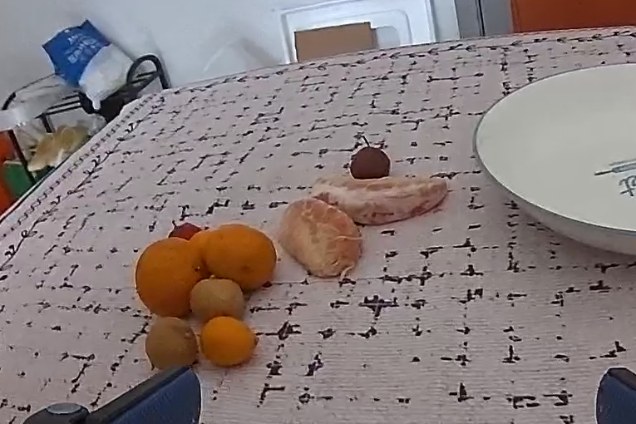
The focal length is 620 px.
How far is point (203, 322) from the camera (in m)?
0.306
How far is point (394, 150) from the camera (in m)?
0.438
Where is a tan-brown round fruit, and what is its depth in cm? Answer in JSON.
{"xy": [213, 298], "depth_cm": 30.3}
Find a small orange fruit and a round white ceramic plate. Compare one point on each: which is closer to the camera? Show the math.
Small orange fruit: at (227, 342), depth ≈ 27.8 cm
Round white ceramic plate: at (633, 159), depth ≈ 36.7 cm
Depths: 27.8 < 36.7
Closer to the camera: small orange fruit
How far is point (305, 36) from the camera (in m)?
1.859
